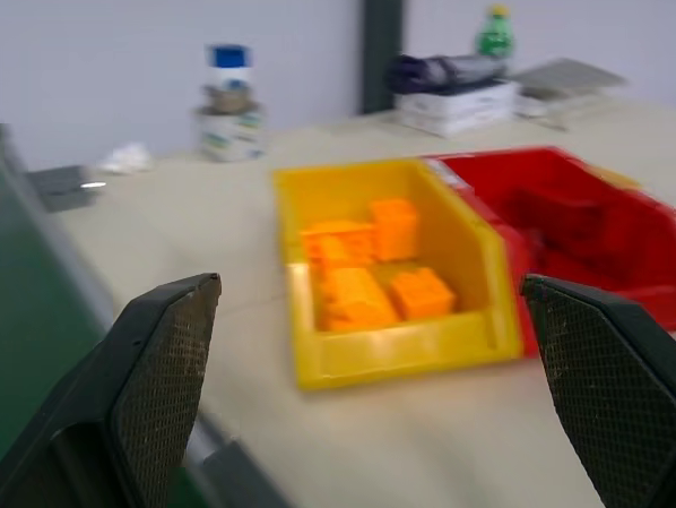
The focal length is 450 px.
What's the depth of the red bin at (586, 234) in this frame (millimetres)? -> 311 mm
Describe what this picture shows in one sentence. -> Two dark gripper fingers frame a pale worktop with a yellow bin of orange blocks beside a red bin, with a green surface at the left and assorted items at the back.
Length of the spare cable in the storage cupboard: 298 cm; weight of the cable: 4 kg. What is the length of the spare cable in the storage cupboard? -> 298 cm
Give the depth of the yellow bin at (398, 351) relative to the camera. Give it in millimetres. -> 236 mm
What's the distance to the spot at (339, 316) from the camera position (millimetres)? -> 241 mm
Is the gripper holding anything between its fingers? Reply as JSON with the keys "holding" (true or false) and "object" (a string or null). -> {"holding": false, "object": null}
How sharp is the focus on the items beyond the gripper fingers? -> Soft and blurry
